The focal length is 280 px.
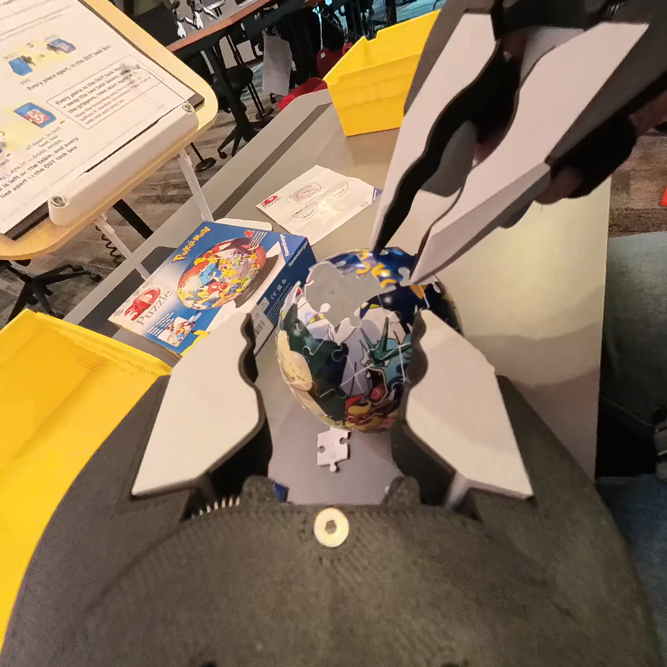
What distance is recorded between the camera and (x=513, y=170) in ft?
0.345

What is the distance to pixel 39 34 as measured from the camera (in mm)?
313

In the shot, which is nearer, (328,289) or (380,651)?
(380,651)

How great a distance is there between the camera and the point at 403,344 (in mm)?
141

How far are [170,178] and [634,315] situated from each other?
397.4 cm

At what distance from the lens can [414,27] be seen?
1.798 ft

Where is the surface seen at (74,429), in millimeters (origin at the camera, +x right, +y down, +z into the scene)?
(-315, 117, 341)

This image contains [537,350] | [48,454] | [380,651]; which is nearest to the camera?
[380,651]

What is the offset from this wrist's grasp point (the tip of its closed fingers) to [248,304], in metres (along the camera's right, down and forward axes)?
(-0.091, -0.021, 0.159)

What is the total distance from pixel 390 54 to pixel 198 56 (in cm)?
271.0

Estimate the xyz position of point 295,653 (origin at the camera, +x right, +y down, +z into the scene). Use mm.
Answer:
(-5, 42, 37)

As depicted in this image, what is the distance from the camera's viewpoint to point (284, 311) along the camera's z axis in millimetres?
177

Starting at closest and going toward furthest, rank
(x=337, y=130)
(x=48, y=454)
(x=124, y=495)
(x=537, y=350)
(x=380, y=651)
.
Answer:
(x=380, y=651), (x=124, y=495), (x=537, y=350), (x=48, y=454), (x=337, y=130)

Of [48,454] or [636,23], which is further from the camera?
[48,454]

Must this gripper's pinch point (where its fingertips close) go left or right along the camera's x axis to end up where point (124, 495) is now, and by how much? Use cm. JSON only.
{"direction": "left", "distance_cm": 4.3}

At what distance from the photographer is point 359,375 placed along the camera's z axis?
5.62 inches

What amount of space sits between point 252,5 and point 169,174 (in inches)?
82.15

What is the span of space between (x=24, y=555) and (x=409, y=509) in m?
0.410

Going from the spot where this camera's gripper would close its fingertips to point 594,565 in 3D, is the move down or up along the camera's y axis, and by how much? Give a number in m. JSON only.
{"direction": "down", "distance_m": 0.050}

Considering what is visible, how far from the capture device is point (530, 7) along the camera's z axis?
108 millimetres

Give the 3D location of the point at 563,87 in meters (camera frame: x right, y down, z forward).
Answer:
(0.079, -0.085, 0.097)

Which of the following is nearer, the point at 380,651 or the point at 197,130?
the point at 380,651

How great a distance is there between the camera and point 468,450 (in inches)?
2.57

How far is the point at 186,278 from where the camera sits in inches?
14.04

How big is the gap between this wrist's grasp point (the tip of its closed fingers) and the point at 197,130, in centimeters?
38.3

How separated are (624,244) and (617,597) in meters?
0.408

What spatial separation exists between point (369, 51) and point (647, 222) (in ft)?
3.925
